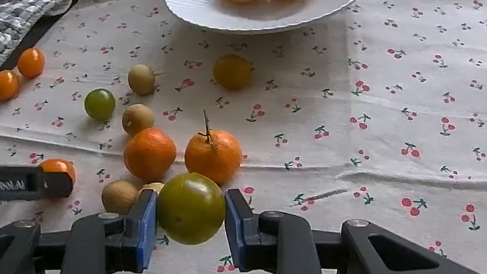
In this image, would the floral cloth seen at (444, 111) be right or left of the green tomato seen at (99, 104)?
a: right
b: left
a
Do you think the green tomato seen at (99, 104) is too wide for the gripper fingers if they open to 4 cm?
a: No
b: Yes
a
